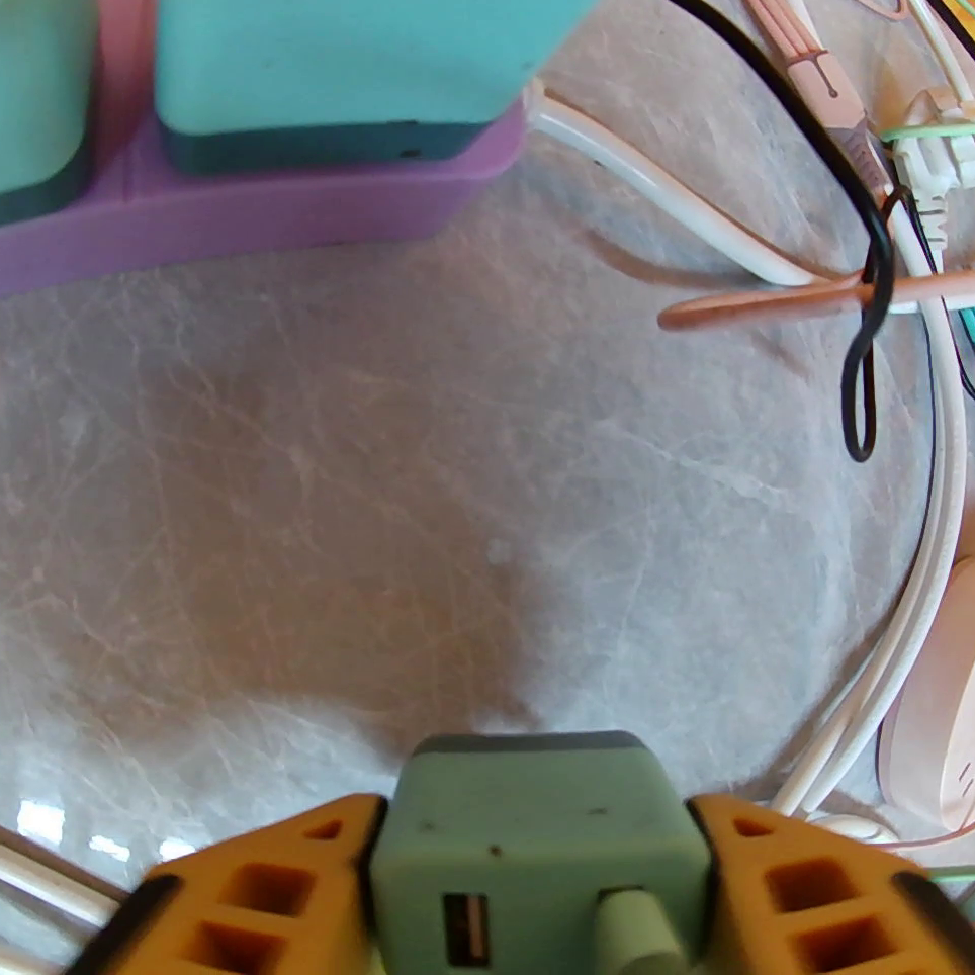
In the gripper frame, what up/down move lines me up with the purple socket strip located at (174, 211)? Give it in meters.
0.080 metres up.
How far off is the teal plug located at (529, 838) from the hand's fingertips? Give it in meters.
0.025 metres.
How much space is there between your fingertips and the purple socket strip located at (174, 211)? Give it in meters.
0.091 metres.
